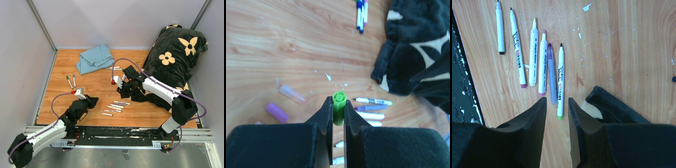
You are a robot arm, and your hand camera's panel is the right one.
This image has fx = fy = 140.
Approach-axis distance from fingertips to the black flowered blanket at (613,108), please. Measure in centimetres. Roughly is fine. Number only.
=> 3
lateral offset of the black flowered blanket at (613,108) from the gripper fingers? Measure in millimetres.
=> right by 88
